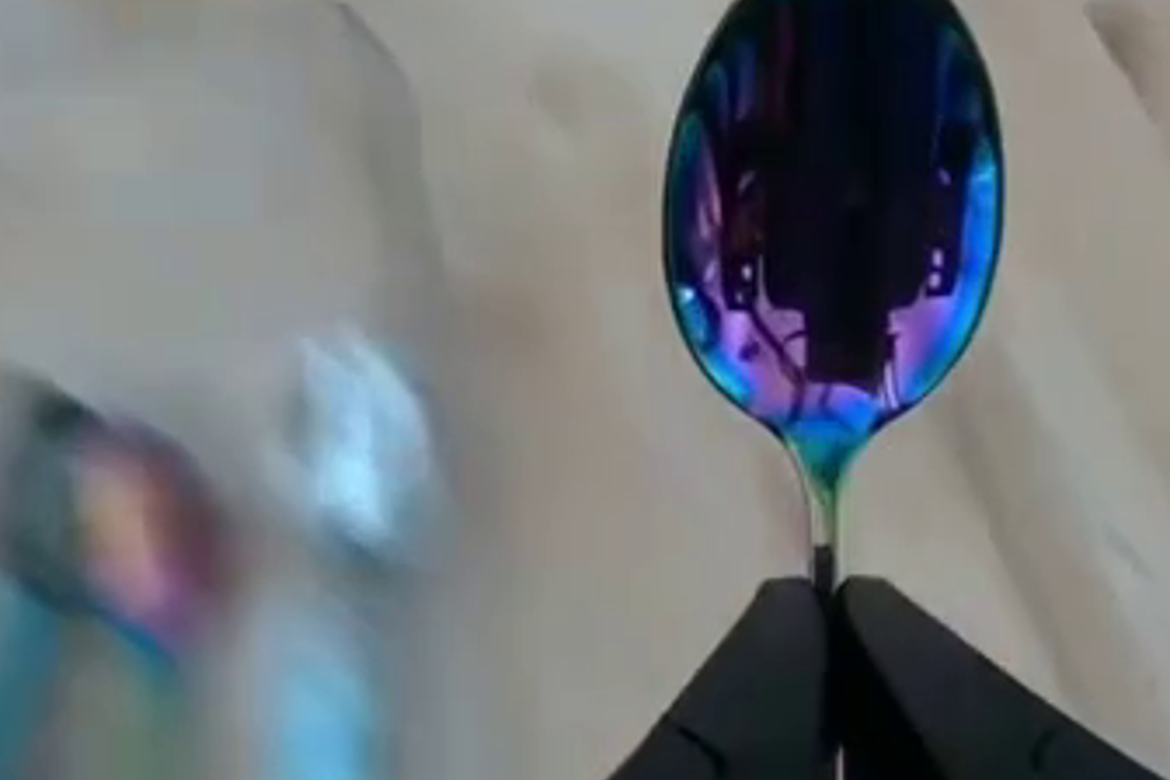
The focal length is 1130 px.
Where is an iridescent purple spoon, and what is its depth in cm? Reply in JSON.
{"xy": [833, 147], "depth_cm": 10.9}
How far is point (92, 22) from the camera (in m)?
0.383
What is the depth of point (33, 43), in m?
0.382
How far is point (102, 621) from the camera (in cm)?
28.7
